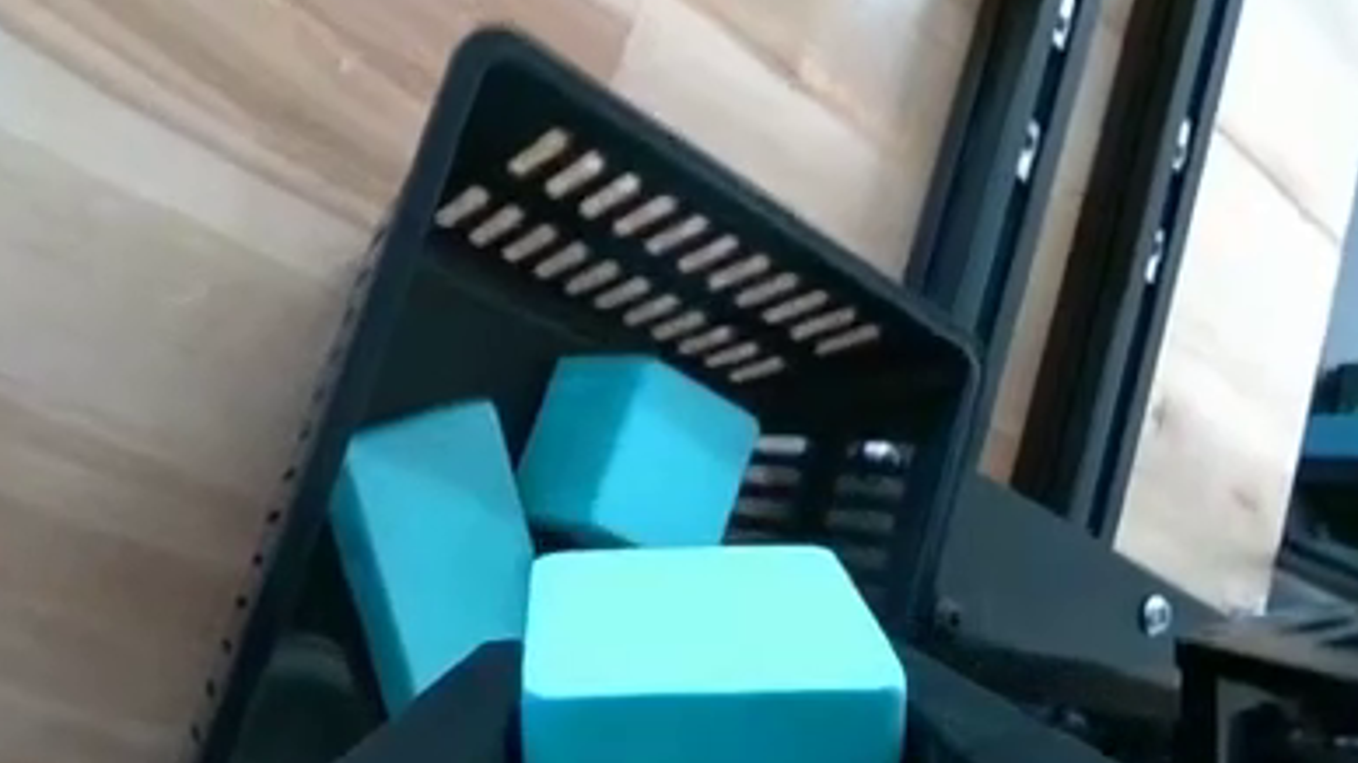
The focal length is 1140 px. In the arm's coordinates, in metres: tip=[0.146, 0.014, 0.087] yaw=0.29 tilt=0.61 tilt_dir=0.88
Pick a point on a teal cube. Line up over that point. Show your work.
Teal cube: at (635, 453)
Spot straight below the gripper: (386, 590)
Error right in the image ≈ 0.046 m
Error up in the image ≈ 0.023 m
Image right, in the arm's axes = (cos(yaw), sin(yaw)) = (cos(0.29), sin(0.29)) = (0.958, 0.286)
Image up, in the arm's axes = (-sin(yaw), cos(yaw)) = (-0.286, 0.958)
Move = error right × image right + error up × image up = 0.046 × (0.958, 0.286) + 0.023 × (-0.286, 0.958) = (0.037, 0.035) m
New position = tip + move = (0.146, 0.014) + (0.037, 0.035) = (0.183, 0.049) m
Length of the move = √(0.037² + 0.035²) = 0.051 m
Lined up to begin with (within 0.02 m)? 0.051 ≥ 0.02, so no
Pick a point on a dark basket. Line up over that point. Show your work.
Dark basket: at (575, 243)
Spot straight below the gripper: (386, 590)
Error right in the image ≈ 0.033 m
Error up in the image ≈ 0.059 m
Image right, in the arm's axes = (cos(yaw), sin(yaw)) = (cos(0.29), sin(0.29)) = (0.958, 0.286)
Image up, in the arm's axes = (-sin(yaw), cos(yaw)) = (-0.286, 0.958)
Move = error right × image right + error up × image up = 0.033 × (0.958, 0.286) + 0.059 × (-0.286, 0.958) = (0.015, 0.066) m
New position = tip + move = (0.146, 0.014) + (0.015, 0.066) = (0.161, 0.080) m
Length of the move = √(0.015² + 0.066²) = 0.068 m
Lined up to begin with (within 0.02 m)? 0.068 ≥ 0.02, so no
